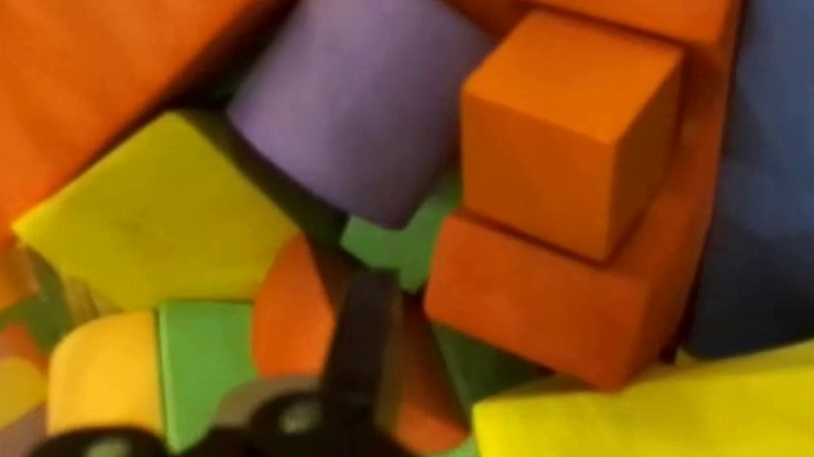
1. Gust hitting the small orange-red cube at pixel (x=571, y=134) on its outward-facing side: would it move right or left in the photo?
Left.
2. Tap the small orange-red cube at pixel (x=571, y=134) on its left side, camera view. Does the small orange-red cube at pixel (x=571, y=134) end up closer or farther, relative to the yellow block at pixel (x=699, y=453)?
Closer.
